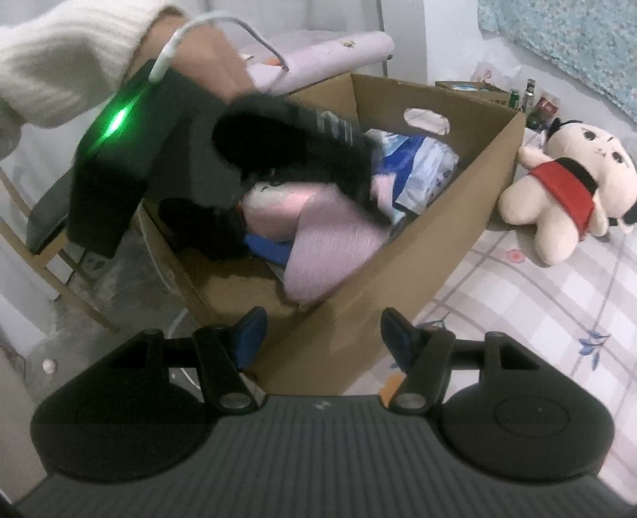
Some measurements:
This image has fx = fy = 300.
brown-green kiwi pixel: can't see any brown-green kiwi
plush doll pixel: column 565, row 187
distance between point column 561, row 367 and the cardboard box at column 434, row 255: 17cm
